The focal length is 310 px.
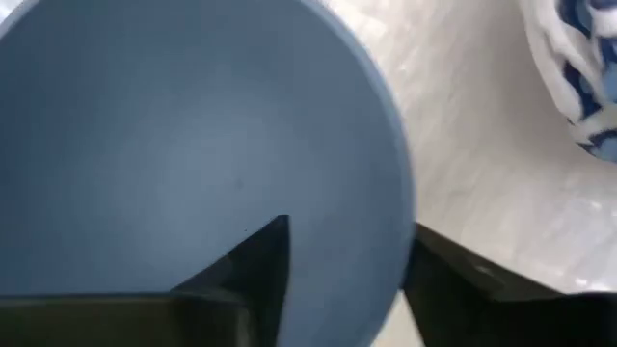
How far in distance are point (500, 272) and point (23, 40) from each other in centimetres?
14.5

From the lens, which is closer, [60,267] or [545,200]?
[60,267]

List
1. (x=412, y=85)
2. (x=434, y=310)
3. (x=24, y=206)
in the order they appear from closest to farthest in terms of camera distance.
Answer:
(x=434, y=310) → (x=24, y=206) → (x=412, y=85)

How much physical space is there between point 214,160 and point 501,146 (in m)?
0.136

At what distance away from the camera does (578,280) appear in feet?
0.508

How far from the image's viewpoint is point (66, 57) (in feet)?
0.337

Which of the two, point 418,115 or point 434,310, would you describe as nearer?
point 434,310

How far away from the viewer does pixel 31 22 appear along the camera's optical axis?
0.311ft

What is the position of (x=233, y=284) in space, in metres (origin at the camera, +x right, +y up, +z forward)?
(-0.015, -0.021, 0.062)

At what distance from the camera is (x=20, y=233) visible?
103 millimetres

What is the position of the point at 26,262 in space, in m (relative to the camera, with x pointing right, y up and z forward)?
(-0.095, -0.029, 0.103)

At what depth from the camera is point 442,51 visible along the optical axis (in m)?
0.150

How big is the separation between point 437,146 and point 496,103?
0.115 ft

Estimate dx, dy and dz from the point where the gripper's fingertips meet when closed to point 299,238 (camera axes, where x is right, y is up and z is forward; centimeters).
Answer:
(-1.5, -0.6, 1.6)

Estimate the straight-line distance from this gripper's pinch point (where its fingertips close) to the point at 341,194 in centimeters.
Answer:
1.6

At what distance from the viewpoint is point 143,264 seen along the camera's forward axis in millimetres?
124

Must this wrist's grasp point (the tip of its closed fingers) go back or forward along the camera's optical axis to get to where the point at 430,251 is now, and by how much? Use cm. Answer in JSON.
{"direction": "back", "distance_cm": 3.2}

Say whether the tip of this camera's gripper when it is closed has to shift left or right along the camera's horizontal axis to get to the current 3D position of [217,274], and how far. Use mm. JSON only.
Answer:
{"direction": "left", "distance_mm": 30}

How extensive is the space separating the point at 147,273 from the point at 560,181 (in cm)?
19.3

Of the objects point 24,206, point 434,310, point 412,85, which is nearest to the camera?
point 434,310

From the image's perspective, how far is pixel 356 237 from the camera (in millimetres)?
114

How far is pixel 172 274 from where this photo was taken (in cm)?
12.8

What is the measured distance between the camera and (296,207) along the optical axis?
0.128m

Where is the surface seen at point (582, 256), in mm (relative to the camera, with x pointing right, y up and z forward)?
(135, -40, 154)

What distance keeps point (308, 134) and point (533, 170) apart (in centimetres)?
11.5

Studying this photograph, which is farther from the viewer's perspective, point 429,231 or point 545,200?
point 545,200

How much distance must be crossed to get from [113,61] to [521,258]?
200 millimetres
